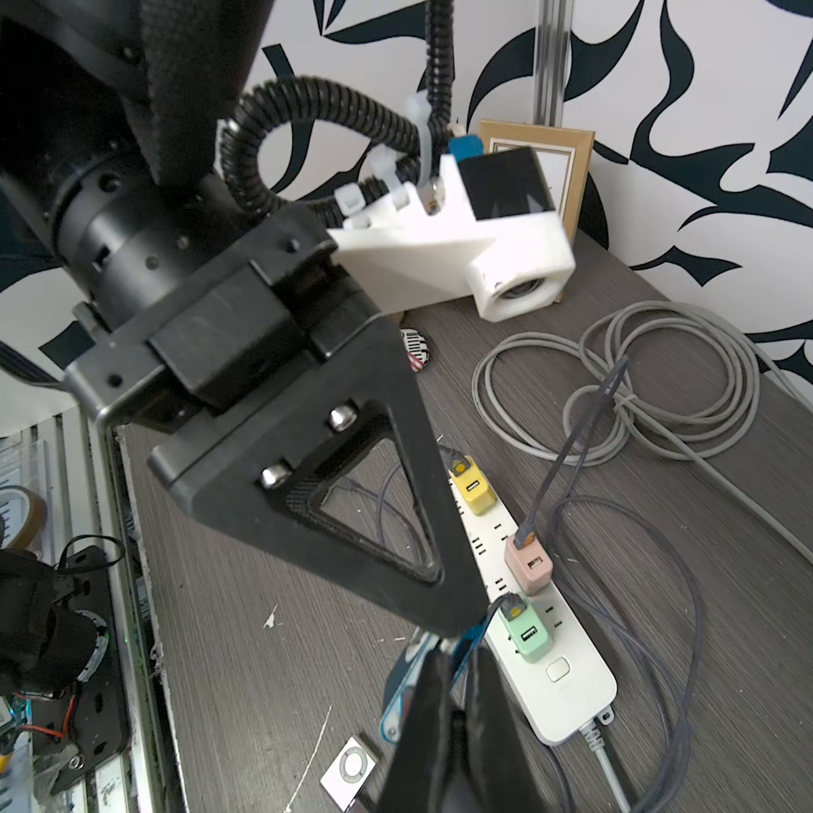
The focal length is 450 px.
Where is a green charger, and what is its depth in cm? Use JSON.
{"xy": [524, 624], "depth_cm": 34.7}
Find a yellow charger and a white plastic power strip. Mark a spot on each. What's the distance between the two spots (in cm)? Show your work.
Yellow charger: pixel (470, 481), depth ~ 41.5 cm
White plastic power strip: pixel (565, 687), depth ~ 36.5 cm
Difference in the image plane ~ 16.5 cm
Depth difference = 41.5 - 36.5 = 5.0 cm
Distance = sqrt(difference in the image plane**2 + depth difference**2) = sqrt(16.5**2 + 5.0**2) = 17.2 cm
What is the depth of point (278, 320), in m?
0.103
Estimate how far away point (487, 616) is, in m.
0.129
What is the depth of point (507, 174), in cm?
15.1
